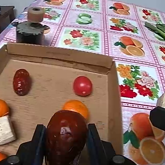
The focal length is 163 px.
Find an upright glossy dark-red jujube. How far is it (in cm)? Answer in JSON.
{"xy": [65, 141], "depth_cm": 9.9}
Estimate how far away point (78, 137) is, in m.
0.10
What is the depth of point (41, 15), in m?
0.29
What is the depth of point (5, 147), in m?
0.19
